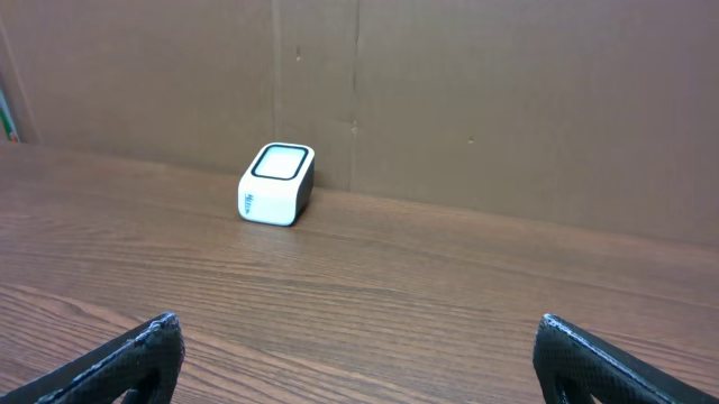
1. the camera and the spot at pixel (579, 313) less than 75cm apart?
yep
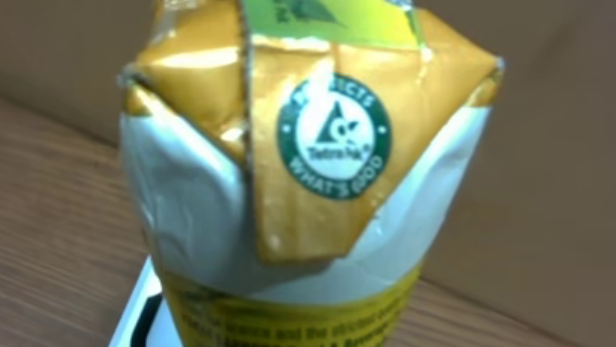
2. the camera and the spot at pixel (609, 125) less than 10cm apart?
nope
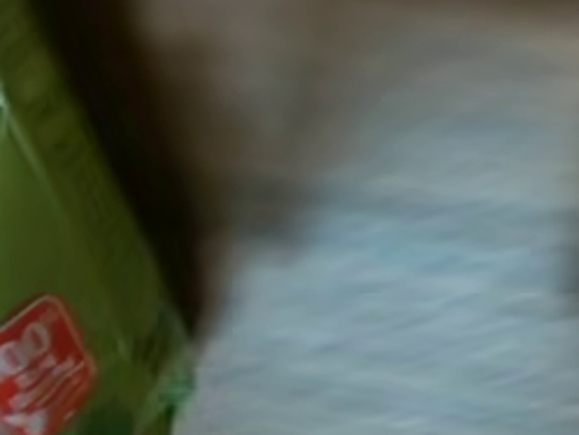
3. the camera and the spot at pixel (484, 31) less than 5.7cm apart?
nope
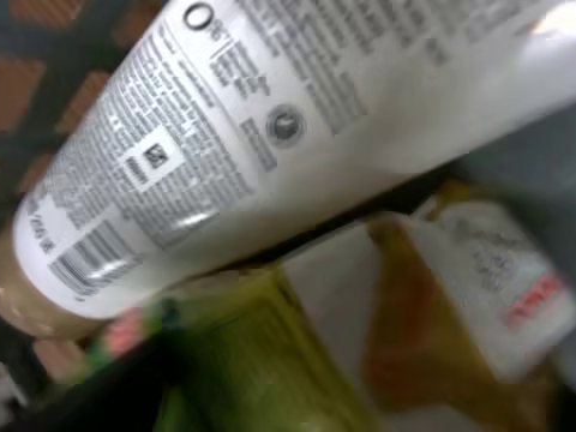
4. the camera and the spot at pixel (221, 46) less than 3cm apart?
nope
